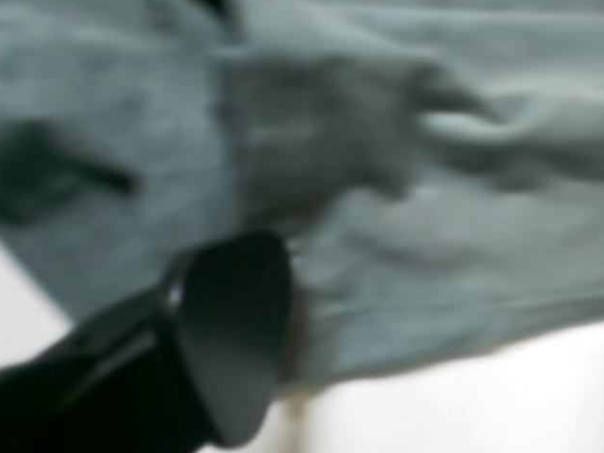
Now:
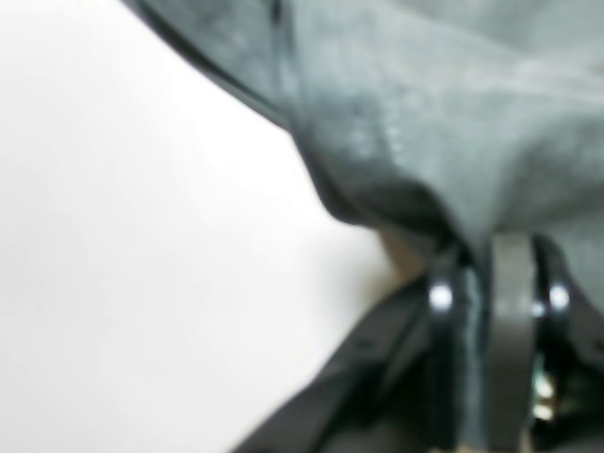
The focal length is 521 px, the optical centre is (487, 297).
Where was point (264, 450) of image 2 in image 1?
on the gripper
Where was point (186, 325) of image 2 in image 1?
out of view
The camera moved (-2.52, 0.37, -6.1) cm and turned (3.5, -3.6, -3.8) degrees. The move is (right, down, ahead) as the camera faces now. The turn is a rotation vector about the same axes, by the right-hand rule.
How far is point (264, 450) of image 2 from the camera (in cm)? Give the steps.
Same point in image 1: it moves with the camera, so can't triangulate
Estimated depth ≈ 6.3 cm
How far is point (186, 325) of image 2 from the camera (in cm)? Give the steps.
Same point in image 1: out of view, so can't triangulate
Estimated depth ≈ 18.8 cm
